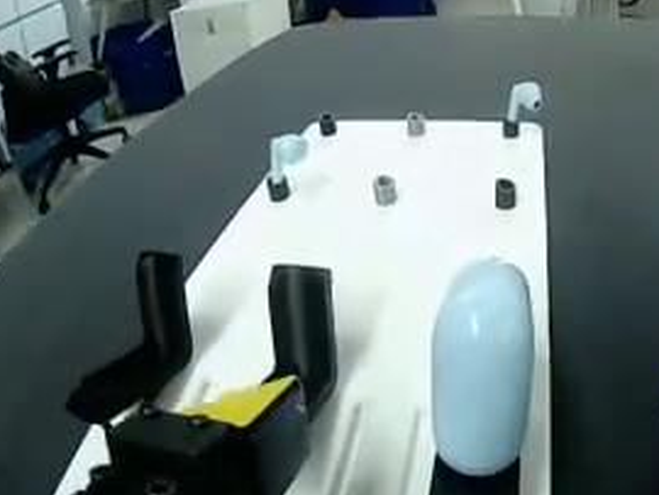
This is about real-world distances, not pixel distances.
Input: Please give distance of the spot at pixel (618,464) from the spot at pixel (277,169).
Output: 0.212 m.
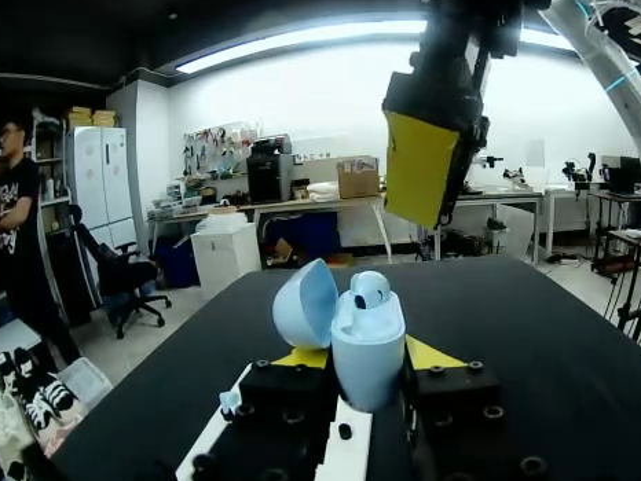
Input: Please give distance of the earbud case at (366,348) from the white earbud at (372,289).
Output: 0.027 m.
